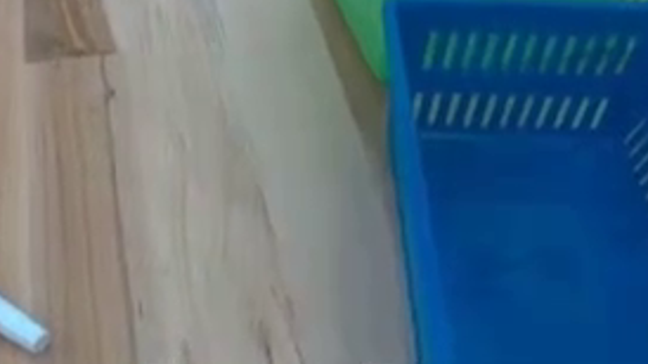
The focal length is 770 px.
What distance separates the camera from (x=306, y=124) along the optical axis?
0.319m

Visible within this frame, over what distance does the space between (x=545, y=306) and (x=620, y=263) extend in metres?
0.036

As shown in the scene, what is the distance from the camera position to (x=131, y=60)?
0.332 meters

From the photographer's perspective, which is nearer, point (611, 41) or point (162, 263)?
point (162, 263)

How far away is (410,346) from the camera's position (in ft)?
0.852

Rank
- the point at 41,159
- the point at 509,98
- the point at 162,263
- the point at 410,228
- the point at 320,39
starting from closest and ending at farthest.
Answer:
the point at 410,228
the point at 162,263
the point at 41,159
the point at 509,98
the point at 320,39

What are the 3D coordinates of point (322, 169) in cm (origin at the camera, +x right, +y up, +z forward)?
(-0.2, 0.5, 30.5)

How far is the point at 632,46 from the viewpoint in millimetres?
305

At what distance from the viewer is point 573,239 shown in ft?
0.968

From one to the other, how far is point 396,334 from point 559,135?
11.5 centimetres

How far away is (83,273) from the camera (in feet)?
0.850

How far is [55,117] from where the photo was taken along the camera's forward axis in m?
0.304

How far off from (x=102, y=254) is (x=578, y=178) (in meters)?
0.183

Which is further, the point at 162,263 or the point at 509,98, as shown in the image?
the point at 509,98

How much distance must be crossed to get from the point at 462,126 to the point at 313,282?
9.2 cm

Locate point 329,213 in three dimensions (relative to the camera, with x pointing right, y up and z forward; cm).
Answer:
(0.1, -1.2, 29.1)

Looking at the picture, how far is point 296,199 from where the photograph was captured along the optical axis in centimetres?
29.4

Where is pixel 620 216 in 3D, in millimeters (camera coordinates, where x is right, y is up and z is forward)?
(107, -14, 305)

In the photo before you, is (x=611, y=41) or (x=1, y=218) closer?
(x=1, y=218)

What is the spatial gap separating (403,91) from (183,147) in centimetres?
9.5

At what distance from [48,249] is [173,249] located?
0.148 ft

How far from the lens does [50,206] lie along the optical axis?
0.275m

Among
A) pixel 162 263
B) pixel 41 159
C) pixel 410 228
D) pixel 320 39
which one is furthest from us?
pixel 320 39
